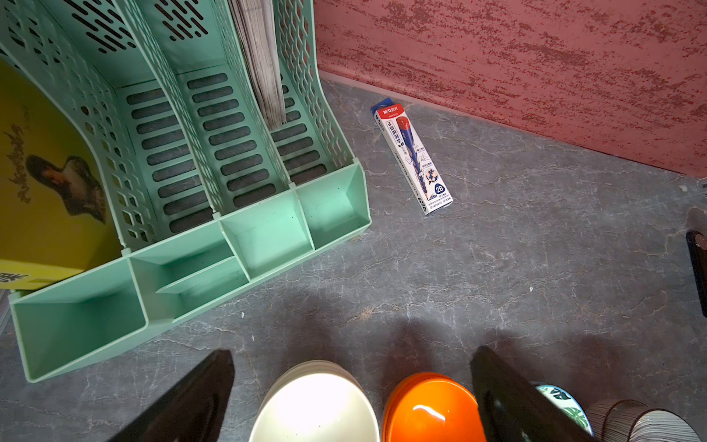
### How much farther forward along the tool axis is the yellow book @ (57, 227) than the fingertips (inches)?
4.6 in

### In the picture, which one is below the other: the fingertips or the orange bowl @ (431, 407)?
The orange bowl @ (431, 407)

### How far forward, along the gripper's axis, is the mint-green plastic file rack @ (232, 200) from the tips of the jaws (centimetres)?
24.7 cm

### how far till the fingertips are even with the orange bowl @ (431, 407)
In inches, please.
3.9 in

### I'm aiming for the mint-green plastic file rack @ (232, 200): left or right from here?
Left

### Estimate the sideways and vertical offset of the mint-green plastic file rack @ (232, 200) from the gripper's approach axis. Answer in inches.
6.3 in to the left and 1.7 in down

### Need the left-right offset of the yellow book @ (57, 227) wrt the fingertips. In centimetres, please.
24.2 cm to the left

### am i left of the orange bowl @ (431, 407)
Yes

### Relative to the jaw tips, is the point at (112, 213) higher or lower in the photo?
Higher

